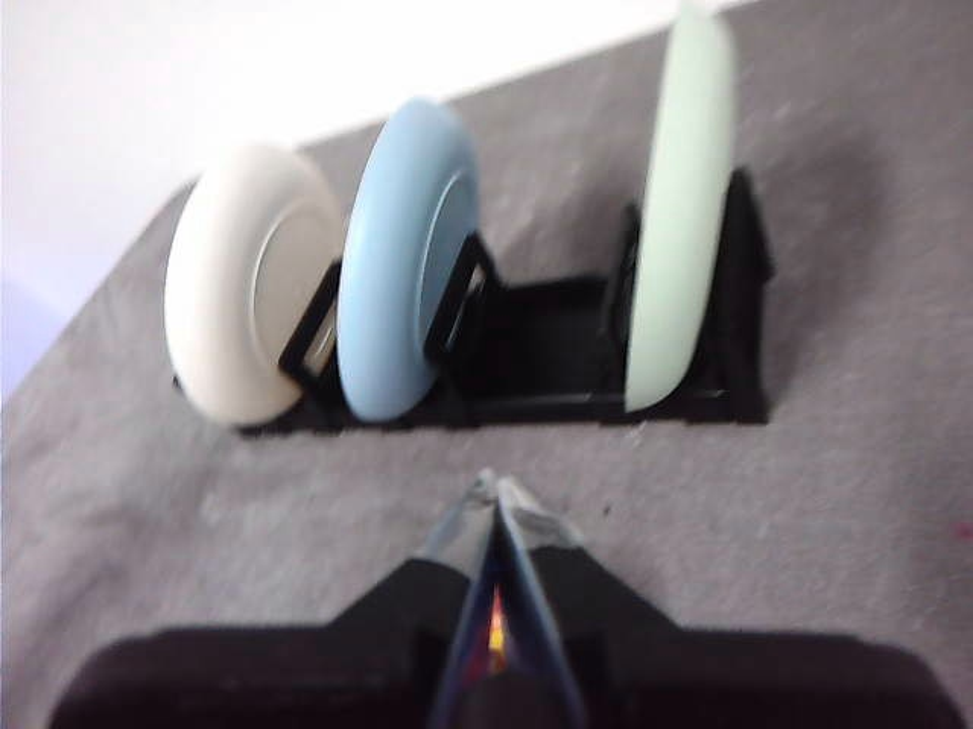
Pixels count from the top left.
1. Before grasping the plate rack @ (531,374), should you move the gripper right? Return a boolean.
True
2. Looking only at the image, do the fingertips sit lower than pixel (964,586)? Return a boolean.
False.
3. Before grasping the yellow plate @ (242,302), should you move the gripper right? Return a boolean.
False
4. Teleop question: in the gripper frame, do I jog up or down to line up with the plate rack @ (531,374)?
Down.
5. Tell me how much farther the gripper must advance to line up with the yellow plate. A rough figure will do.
About 29cm.
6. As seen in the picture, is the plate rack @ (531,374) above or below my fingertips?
Above.
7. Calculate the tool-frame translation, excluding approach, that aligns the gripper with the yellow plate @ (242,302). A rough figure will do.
Left: 16cm, then down: 5cm.
